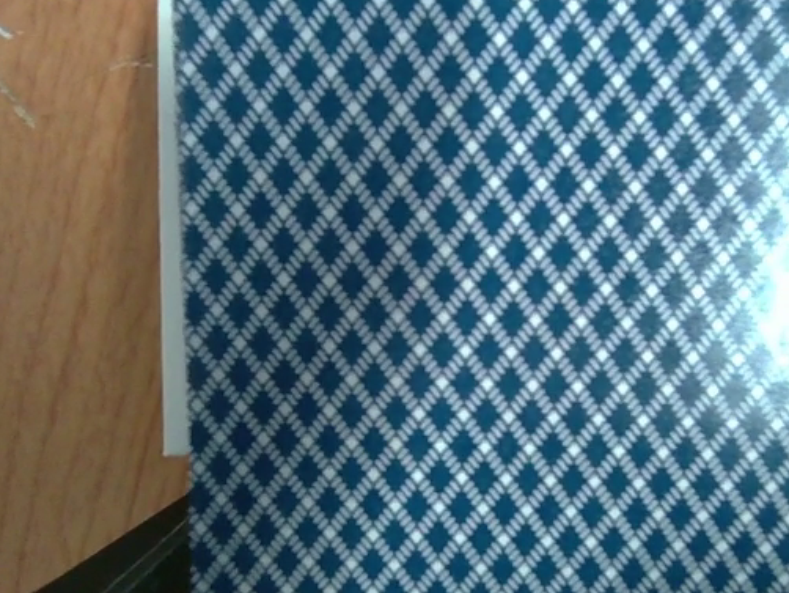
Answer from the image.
The Euclidean distance from the gripper fingertips to the blue-checked card seen at x=514, y=307 is 0.043 m.
